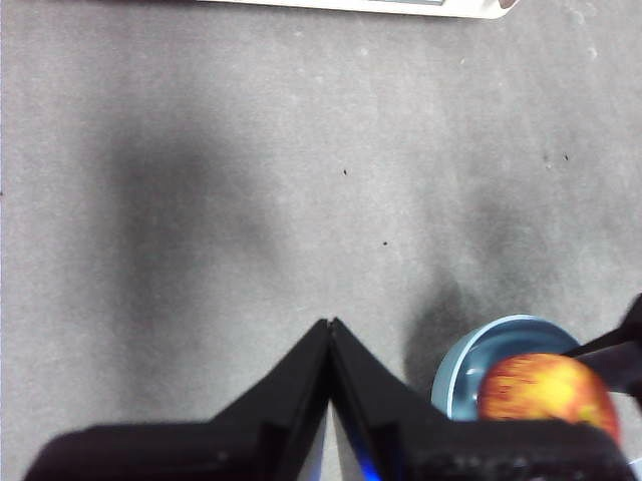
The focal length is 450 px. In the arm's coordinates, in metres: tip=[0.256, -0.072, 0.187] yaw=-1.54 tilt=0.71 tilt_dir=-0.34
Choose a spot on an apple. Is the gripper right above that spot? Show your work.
Apple: at (527, 386)
Going straight down, the gripper lands at: (247, 367)
Gap right in the image ~ 0.132 m
Gap up in the image ~ -0.011 m
Image right, in the arm's axes = (cos(yaw), sin(yaw)) = (cos(-1.54), sin(-1.54)) = (0.031, -1.000)
Image up, in the arm's axes = (-sin(yaw), cos(yaw)) = (1.000, 0.031)
Move = gap right * image right + gap up * image up = 0.132 * (0.031, -1.000) + (-0.011) * (1.000, 0.031) = (-0.007, -0.132) m
Goal = tip + move = (0.256, -0.072) + (-0.007, -0.132) = (0.249, -0.204) m
Length of the move = sqrt((-0.007)**2 + (-0.132)**2) = 0.132 m
Lined up (within 0.02 m)? 0.132 >= 0.02, so no
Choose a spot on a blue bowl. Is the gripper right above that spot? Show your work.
Blue bowl: at (514, 335)
Going straight down, the gripper lands at: (247, 367)
Gap right in the image ~ 0.174 m
Gap up in the image ~ 0.021 m
Image right, in the arm's axes = (cos(yaw), sin(yaw)) = (cos(-1.54), sin(-1.54)) = (0.031, -1.000)
Image up, in the arm's axes = (-sin(yaw), cos(yaw)) = (1.000, 0.031)
Move = gap right * image right + gap up * image up = 0.174 * (0.031, -1.000) + 0.021 * (1.000, 0.031) = (0.026, -0.173) m
Goal = tip + move = (0.256, -0.072) + (0.026, -0.173) = (0.282, -0.245) m
Length of the move = sqrt(0.026**2 + (-0.173)**2) = 0.175 m
Lined up (within 0.02 m)? 0.175 >= 0.02, so no
